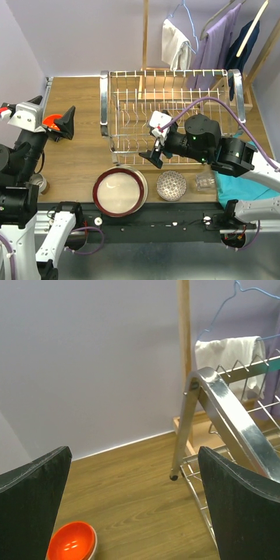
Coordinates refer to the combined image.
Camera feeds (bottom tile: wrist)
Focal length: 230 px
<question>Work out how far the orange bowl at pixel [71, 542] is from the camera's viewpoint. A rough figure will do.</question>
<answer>56 centimeters</answer>
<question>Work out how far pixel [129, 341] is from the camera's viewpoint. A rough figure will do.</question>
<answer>70 centimeters</answer>
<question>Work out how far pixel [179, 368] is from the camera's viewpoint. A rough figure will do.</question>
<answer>79 centimeters</answer>
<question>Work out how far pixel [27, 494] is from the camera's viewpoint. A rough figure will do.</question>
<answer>10 centimeters</answer>
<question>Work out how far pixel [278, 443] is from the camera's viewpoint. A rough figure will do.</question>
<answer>75 centimeters</answer>
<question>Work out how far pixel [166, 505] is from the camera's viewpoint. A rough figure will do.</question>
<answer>65 centimeters</answer>
